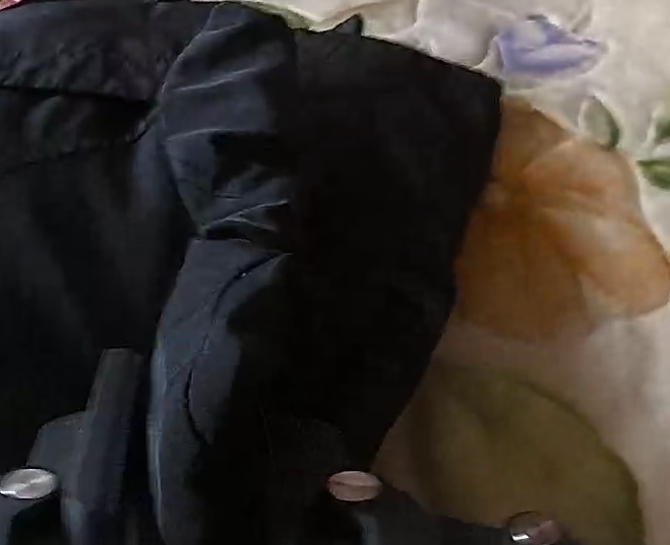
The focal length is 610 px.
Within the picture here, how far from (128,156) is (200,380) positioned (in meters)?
0.081

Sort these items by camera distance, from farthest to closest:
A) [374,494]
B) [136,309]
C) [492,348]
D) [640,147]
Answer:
[640,147]
[492,348]
[136,309]
[374,494]

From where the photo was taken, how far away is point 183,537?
0.083 m

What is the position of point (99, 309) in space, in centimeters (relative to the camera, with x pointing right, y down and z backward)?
(-5.3, 0.9, -13.5)

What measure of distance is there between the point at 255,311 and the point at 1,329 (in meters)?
0.068

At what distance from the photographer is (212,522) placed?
3.35 inches

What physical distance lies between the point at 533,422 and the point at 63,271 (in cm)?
12.4

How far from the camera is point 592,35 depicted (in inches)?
12.86

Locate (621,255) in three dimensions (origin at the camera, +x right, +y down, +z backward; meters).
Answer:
(0.100, -0.004, -0.197)

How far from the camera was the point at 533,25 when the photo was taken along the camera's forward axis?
0.340 meters

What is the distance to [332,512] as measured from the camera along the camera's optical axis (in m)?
0.077

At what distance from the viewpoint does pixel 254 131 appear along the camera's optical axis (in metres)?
0.134

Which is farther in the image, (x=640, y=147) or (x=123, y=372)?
(x=640, y=147)

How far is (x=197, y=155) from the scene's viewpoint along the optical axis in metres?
0.132

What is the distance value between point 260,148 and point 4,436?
0.283 ft

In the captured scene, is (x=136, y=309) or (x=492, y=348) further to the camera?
(x=492, y=348)

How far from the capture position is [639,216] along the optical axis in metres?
0.211

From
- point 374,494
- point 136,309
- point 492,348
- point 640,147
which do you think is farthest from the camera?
point 640,147

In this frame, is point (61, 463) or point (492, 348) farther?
point (492, 348)

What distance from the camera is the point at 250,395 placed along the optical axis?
9.5cm

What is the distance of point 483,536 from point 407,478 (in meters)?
0.064

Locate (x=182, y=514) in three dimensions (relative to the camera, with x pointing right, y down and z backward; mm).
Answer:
(-21, 36, -84)

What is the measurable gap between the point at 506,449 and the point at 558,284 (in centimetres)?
6.4
